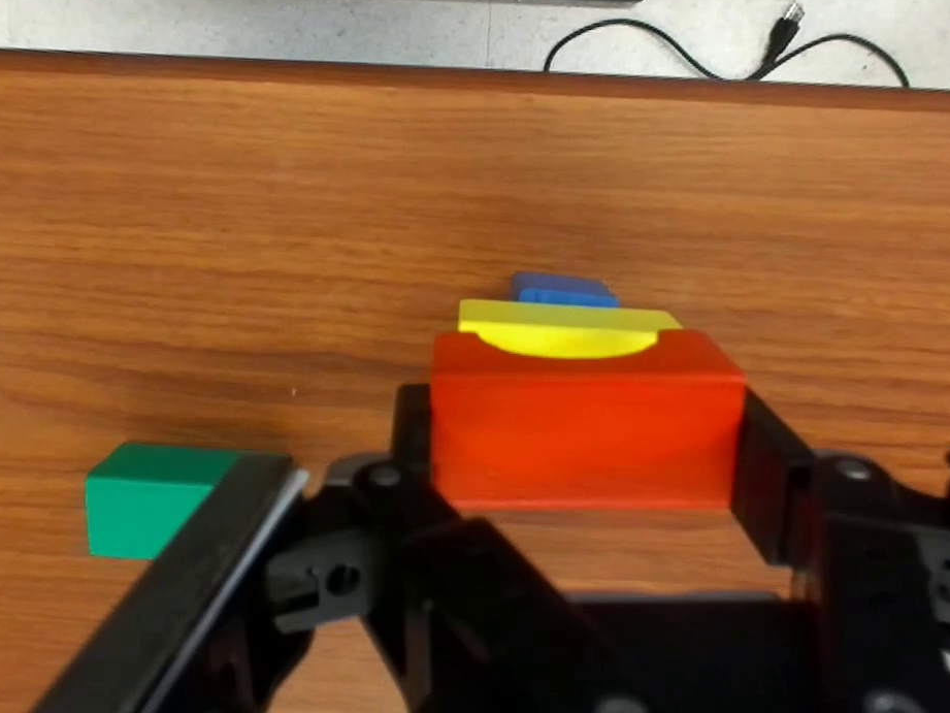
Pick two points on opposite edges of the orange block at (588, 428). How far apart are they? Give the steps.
Real span ≈ 3.2 cm
Opposite edges: (588, 358), (588, 509)
Apparent span = 509 − 358 = 151 px
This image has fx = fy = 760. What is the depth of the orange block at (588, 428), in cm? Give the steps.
Depth = focal length × real span / apparent span = 760 × 3.2 / 151 = 16.1 cm
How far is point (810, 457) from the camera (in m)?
0.129
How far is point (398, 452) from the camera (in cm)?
12.7
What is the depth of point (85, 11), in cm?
96.8
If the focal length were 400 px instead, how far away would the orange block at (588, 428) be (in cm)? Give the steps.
Depth = focal length × real span / apparent span = 400 × 3.2 / 151 = 8.5 cm
